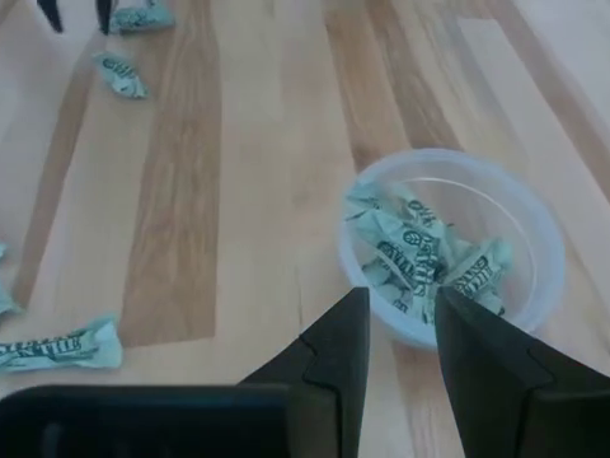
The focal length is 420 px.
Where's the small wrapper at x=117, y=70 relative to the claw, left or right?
left
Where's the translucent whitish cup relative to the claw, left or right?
right
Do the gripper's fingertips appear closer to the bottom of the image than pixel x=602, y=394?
no
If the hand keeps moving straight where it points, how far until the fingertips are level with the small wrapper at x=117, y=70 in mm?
223 mm
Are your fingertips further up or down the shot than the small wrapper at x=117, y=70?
down
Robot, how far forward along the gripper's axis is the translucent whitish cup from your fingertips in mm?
124 mm
